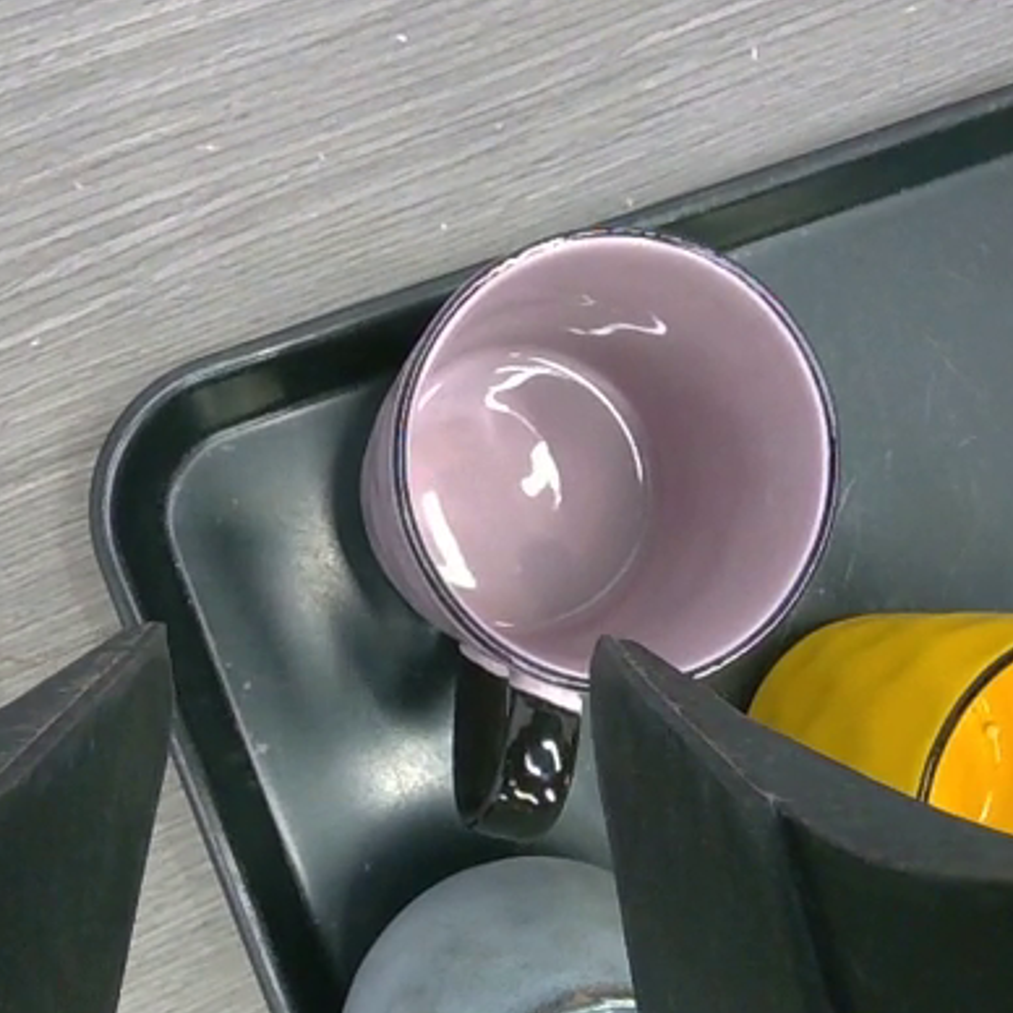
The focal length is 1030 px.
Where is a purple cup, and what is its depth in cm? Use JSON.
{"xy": [604, 458], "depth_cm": 27.2}
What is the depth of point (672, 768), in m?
0.106
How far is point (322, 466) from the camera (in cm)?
27.0
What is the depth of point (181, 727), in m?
0.240
